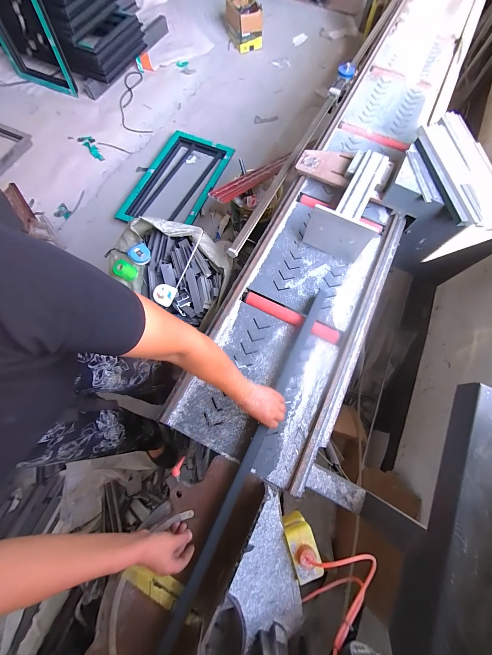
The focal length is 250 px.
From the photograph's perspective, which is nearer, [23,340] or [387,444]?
[23,340]

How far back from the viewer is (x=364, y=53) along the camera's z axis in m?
1.255

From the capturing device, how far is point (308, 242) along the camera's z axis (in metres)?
0.841

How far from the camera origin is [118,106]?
200.8cm

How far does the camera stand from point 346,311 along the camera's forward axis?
780 mm

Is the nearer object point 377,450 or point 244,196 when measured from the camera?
point 377,450

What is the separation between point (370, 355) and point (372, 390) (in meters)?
0.196

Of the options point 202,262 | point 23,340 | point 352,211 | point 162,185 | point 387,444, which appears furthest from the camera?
point 162,185

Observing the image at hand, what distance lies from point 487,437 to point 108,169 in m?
2.489

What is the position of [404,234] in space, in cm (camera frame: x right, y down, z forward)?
(59.5, -35.0, 93.9)

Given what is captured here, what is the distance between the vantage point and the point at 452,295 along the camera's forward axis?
112.1 cm

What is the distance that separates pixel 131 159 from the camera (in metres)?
1.926

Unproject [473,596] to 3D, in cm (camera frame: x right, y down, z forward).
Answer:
(15.9, 18.8, 17.5)

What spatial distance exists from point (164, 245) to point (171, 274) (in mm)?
143

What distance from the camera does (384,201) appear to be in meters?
0.867

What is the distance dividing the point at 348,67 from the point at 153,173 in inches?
50.52

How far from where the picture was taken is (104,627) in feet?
1.713

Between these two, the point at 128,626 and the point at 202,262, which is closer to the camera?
the point at 128,626

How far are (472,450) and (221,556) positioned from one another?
2.021ft

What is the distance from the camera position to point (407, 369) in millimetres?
1265

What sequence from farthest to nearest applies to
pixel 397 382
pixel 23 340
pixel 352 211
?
pixel 397 382 → pixel 352 211 → pixel 23 340

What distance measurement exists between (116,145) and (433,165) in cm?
218.9

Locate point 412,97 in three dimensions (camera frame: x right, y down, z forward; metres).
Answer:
(0.735, -1.016, 1.105)
